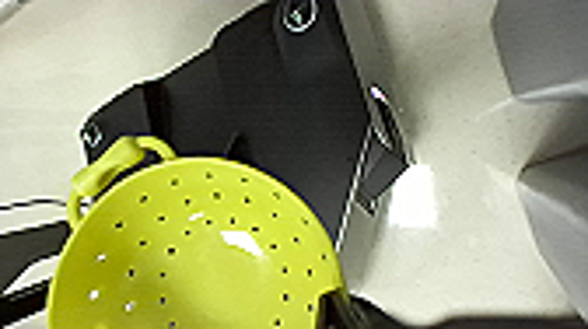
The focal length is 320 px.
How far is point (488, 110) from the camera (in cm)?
62.4
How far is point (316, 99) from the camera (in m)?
0.46
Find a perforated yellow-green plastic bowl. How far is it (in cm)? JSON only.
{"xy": [197, 250], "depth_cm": 15.7}
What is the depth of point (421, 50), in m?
0.66
